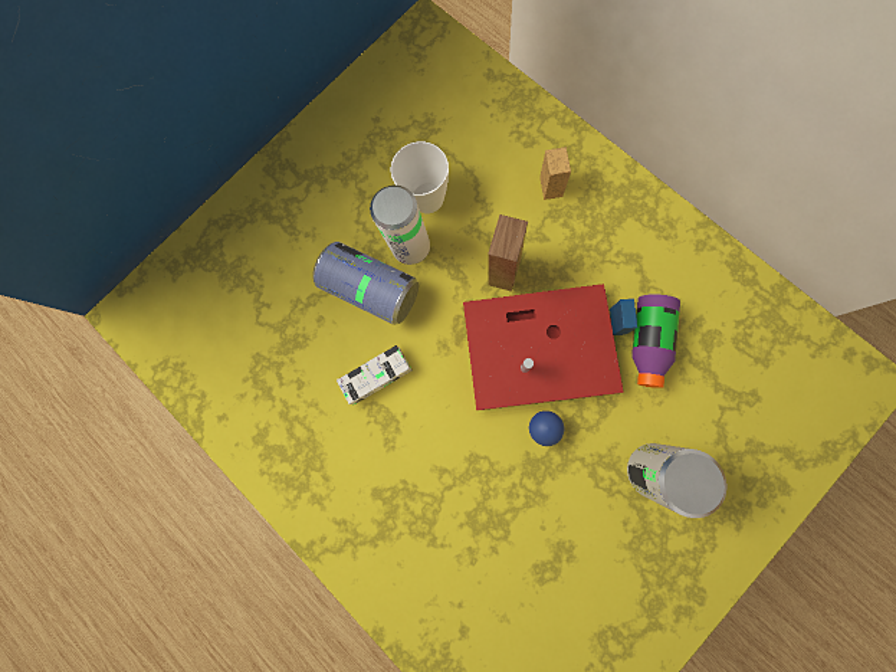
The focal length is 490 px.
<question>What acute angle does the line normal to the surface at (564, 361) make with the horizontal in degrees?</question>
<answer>Around 90°.</answer>
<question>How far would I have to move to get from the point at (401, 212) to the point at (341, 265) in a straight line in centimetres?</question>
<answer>Around 11.6 cm.</answer>
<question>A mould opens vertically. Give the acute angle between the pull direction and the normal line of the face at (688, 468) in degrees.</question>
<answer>Around 0°.</answer>
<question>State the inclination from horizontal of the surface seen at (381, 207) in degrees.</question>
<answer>Around 1°.</answer>
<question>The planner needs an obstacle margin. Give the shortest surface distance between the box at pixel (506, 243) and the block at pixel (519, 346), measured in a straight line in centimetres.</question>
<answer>Around 1.1 cm.</answer>
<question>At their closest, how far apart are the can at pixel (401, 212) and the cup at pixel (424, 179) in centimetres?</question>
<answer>Around 1.2 cm.</answer>
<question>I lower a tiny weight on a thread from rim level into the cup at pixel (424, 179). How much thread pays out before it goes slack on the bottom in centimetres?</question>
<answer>Around 8.3 cm.</answer>
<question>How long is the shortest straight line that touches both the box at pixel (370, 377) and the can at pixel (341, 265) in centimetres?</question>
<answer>Around 2.6 cm.</answer>
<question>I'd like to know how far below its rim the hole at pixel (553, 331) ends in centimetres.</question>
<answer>Around 1.3 cm.</answer>
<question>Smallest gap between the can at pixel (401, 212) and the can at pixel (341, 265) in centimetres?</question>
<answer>Around 1.7 cm.</answer>
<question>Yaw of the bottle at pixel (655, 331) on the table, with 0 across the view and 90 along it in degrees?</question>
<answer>Around 80°.</answer>
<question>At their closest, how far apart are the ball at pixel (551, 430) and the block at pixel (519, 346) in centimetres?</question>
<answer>Around 1.0 cm.</answer>
